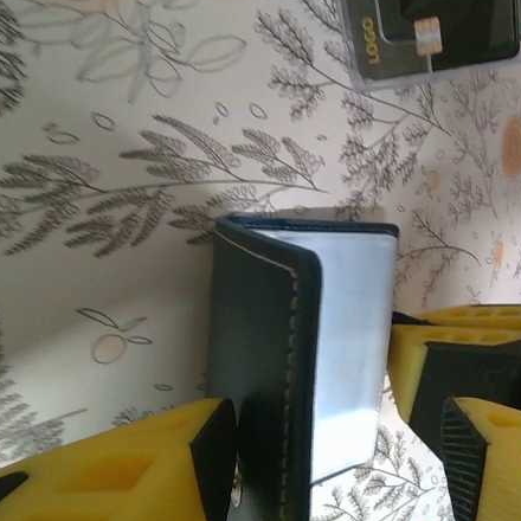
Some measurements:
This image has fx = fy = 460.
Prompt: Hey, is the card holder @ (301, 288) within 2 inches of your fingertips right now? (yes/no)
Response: yes

